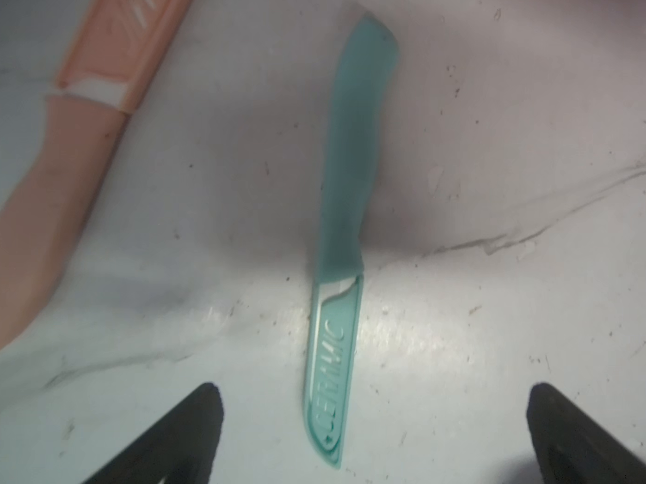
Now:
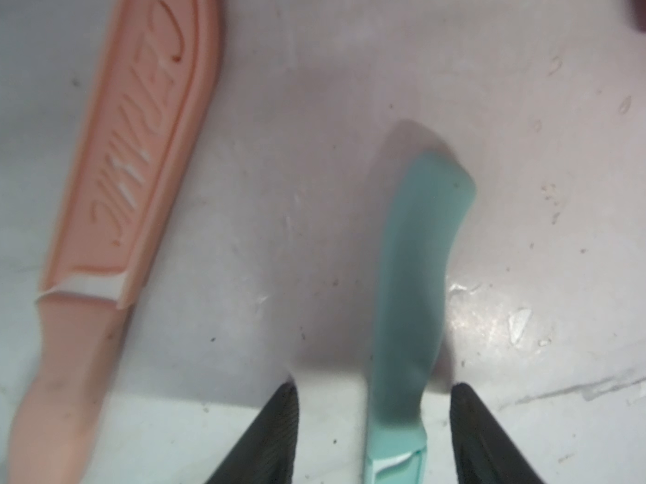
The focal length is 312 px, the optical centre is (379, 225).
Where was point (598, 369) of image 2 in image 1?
[493, 226]
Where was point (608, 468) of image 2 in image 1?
[507, 324]
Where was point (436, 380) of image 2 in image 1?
[372, 223]
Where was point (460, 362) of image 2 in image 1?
[391, 210]
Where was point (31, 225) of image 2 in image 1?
[50, 38]
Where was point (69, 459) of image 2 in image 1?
[43, 269]
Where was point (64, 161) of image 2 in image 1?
out of view
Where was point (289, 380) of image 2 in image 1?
[253, 211]
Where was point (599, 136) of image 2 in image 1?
[482, 34]
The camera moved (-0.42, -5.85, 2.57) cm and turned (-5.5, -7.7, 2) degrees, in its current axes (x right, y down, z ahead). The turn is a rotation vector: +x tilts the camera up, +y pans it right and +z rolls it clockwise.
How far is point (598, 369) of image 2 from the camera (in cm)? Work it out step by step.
Same point in image 1: (493, 226)
Lens distortion: small, but non-square pixels can throw off triangulation
Estimated depth ≈ 10.2 cm
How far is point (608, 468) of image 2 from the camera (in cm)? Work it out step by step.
Same point in image 1: (507, 324)
Lens distortion: small, but non-square pixels can throw off triangulation
Estimated depth ≈ 11.7 cm
